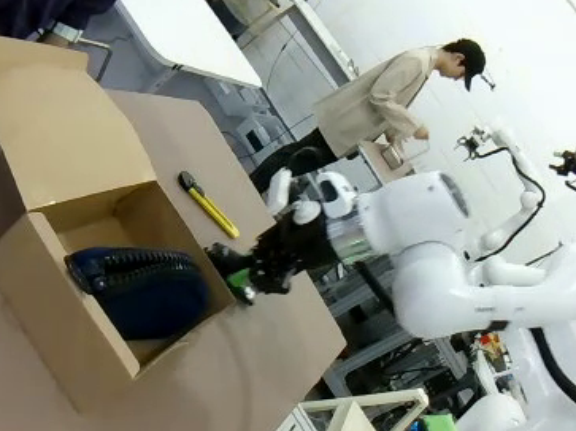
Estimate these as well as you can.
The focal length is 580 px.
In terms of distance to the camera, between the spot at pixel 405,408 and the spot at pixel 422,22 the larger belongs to the spot at pixel 422,22.
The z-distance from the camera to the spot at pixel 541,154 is 3.91 meters.
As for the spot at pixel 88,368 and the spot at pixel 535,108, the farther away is the spot at pixel 535,108.
